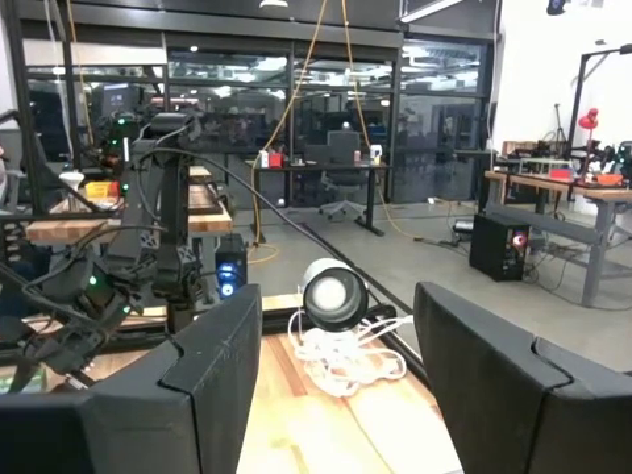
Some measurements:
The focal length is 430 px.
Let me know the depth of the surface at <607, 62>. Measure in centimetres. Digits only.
349.2

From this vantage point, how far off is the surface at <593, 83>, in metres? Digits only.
3.543

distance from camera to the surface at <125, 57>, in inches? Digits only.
172.1

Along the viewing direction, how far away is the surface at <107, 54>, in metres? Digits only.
4.322

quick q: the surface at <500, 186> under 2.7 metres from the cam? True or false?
False.

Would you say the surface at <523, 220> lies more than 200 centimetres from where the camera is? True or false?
True.

